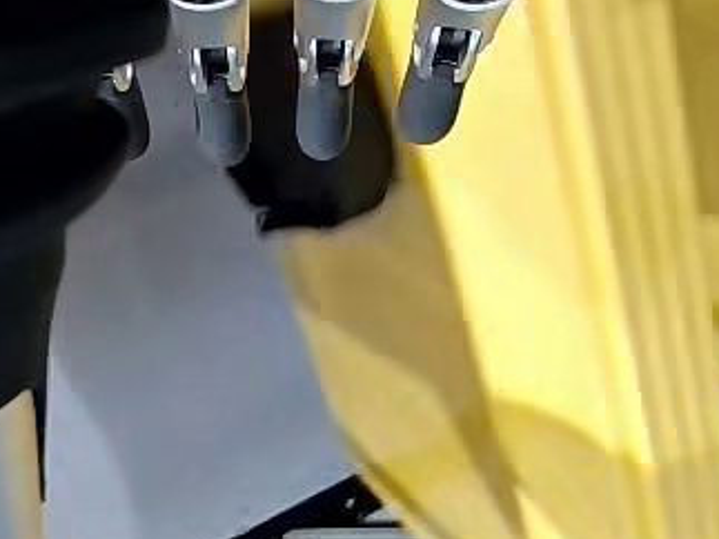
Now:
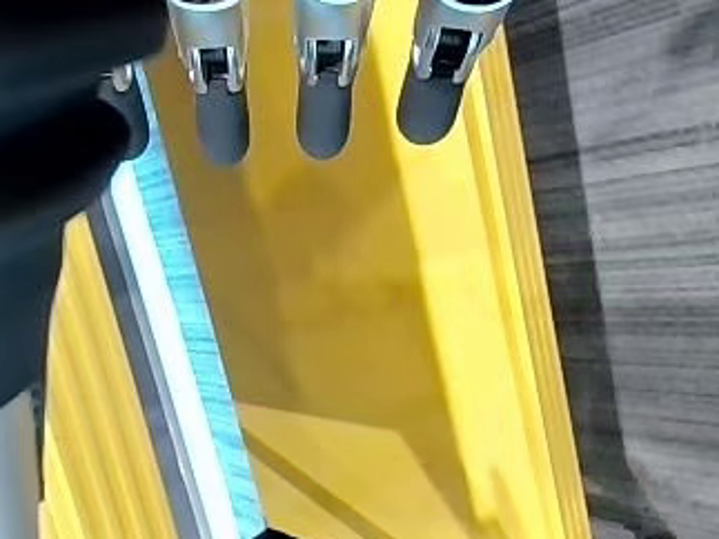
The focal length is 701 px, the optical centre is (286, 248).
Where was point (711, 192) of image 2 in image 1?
out of view
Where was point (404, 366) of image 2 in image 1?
out of view
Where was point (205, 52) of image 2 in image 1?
on the gripper
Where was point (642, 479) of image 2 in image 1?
out of view
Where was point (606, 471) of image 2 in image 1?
out of view
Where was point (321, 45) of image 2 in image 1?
on the gripper
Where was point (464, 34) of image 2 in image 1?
on the gripper
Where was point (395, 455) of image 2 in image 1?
out of view
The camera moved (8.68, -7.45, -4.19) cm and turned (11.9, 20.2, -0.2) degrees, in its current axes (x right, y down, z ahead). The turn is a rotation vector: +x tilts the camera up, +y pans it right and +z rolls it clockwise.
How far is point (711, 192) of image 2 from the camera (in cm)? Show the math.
Same point in image 1: out of view, so can't triangulate
Estimated depth ≈ 57.3 cm
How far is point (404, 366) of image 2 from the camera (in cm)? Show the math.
Same point in image 1: out of view, so can't triangulate
Estimated depth ≈ 62.3 cm
